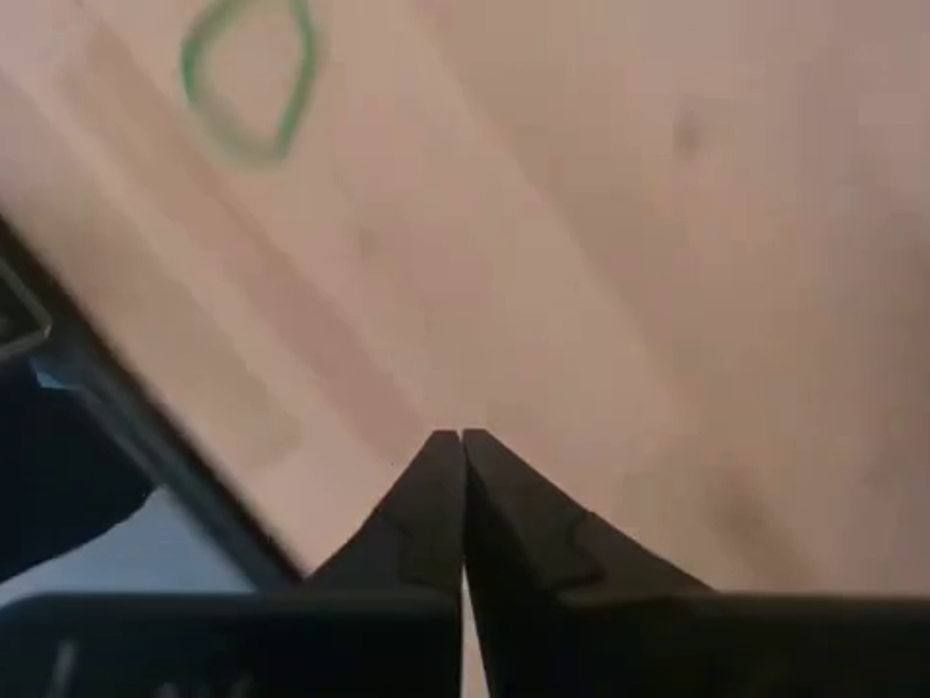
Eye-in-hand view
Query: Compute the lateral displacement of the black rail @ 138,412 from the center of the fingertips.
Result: left by 4.9in
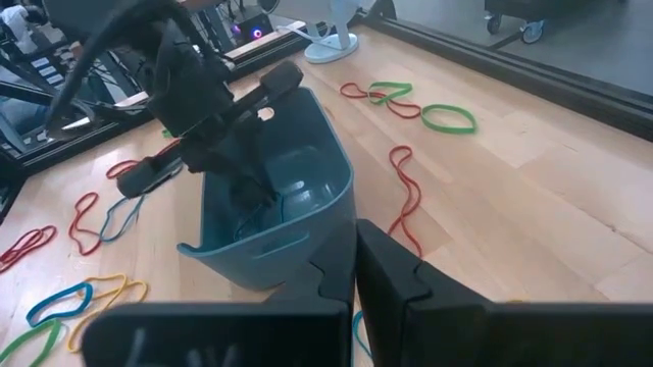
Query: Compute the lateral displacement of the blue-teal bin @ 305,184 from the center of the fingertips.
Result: left by 1.3in
